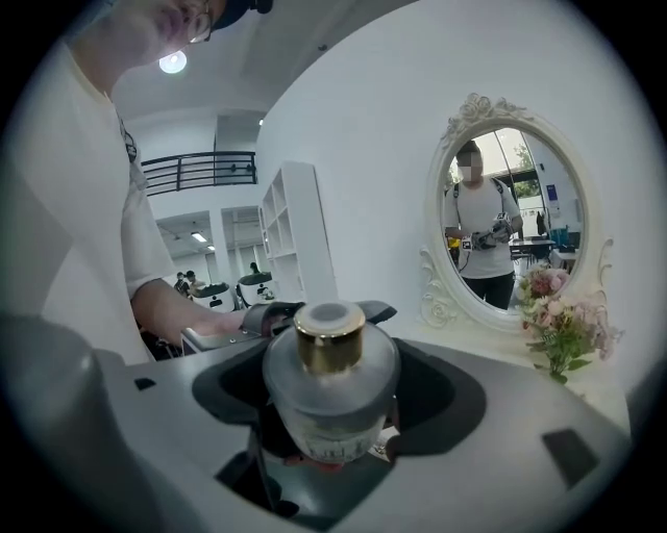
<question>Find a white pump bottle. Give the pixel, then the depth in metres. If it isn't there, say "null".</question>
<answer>null</answer>
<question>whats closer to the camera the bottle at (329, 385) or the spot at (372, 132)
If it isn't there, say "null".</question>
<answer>The closer one is the bottle at (329, 385).</answer>
